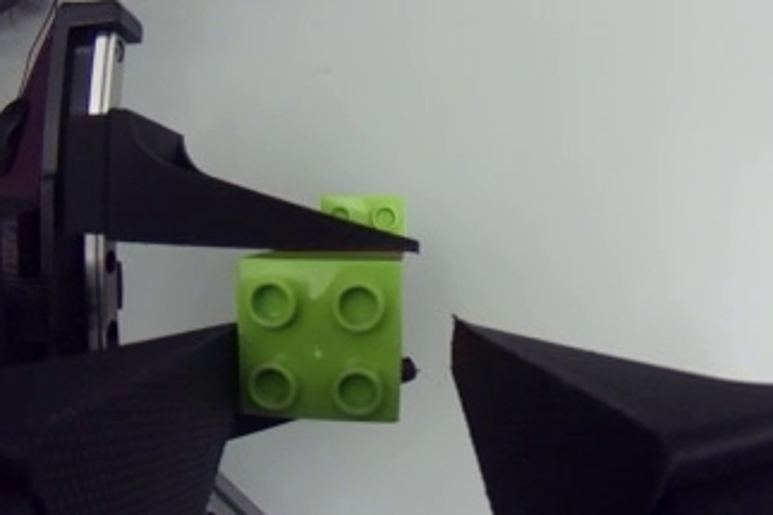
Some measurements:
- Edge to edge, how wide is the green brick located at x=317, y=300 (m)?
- 0.031 meters
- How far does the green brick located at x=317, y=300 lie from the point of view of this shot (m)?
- 0.102 meters
